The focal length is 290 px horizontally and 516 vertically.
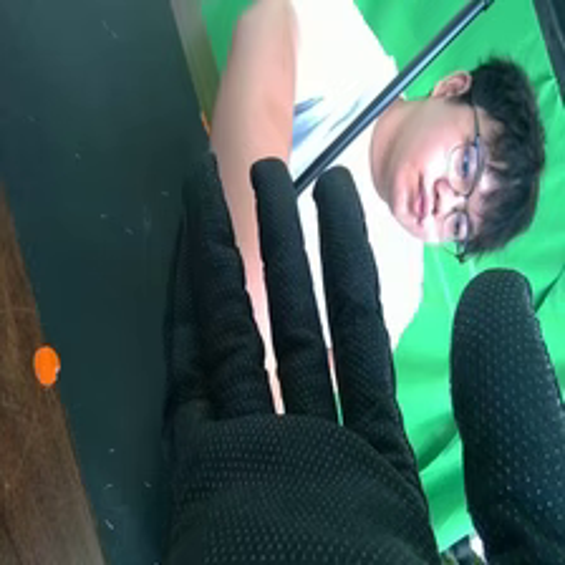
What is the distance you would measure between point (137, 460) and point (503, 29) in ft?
4.985

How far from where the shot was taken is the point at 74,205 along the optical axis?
0.652 feet

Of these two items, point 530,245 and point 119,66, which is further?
point 530,245

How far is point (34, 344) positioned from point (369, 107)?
0.499 m

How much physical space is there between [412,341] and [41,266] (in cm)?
161.6

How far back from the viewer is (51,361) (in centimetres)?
16.1

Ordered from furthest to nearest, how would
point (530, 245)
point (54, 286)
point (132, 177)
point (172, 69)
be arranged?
1. point (530, 245)
2. point (172, 69)
3. point (132, 177)
4. point (54, 286)

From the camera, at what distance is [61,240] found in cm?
18.5

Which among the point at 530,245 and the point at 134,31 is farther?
the point at 530,245

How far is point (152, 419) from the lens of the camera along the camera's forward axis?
21.0 cm

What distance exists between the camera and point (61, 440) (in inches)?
6.12

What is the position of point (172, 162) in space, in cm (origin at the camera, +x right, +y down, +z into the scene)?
(-12.8, -7.6, 32.4)

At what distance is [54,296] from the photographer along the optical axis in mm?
171

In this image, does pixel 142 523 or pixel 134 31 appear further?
pixel 134 31

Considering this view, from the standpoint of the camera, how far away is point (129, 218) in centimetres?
24.3

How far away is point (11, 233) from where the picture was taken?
0.160 metres

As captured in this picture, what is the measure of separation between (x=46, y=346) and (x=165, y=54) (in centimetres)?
28.8

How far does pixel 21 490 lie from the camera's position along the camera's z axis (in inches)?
5.35

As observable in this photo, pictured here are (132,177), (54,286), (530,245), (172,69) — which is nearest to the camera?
(54,286)

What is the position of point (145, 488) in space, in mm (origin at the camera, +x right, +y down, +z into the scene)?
(-94, 78, 190)

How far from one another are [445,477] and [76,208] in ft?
5.582

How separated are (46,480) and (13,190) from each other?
0.098m

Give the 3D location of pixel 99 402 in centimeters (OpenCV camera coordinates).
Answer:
(-11.7, 4.3, 17.8)
